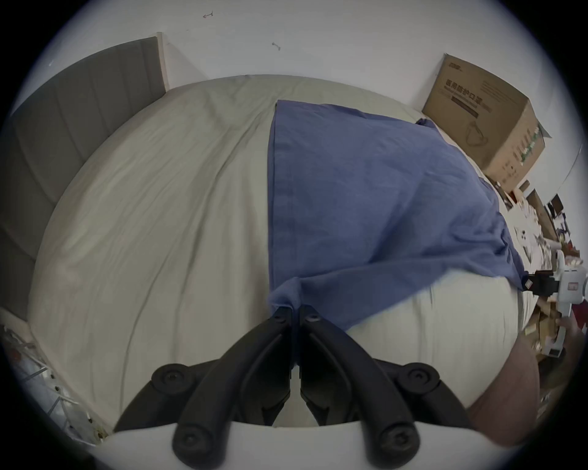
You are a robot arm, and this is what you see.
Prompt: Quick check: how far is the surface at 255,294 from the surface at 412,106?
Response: Roughly 51.0 inches.

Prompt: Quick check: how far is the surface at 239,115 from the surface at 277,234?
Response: Roughly 10.9 inches.

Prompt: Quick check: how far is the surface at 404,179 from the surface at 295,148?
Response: Roughly 6.2 inches.

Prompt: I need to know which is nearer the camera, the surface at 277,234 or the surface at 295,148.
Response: Pretty sure it's the surface at 277,234.

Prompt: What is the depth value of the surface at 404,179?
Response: 8.0 inches, roughly.

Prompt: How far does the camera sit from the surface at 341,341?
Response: It's roughly 2.6 inches from the lens.

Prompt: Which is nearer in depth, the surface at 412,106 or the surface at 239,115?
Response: the surface at 239,115

